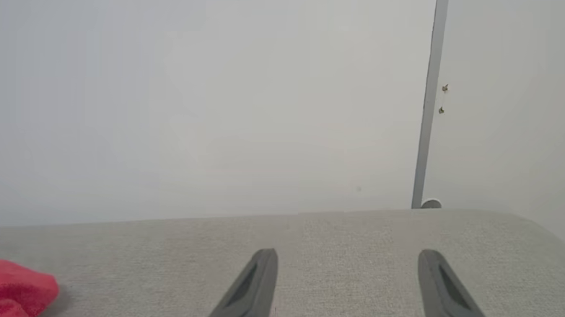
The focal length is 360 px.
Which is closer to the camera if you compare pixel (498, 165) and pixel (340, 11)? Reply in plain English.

Pixel (498, 165) and pixel (340, 11) differ in depth, and the closer of them is pixel (340, 11).

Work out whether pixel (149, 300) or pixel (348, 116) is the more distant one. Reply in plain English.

As for pixel (149, 300) and pixel (348, 116), the farther away is pixel (348, 116).

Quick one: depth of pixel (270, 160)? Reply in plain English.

From the lens, pixel (270, 160) is about 60.1 centimeters away.

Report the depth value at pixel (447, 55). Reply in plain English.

From the lens, pixel (447, 55) is about 56.6 centimeters away.

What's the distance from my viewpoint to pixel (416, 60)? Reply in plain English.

Along the camera's viewing axis, pixel (416, 60) is 52.9 centimeters out.

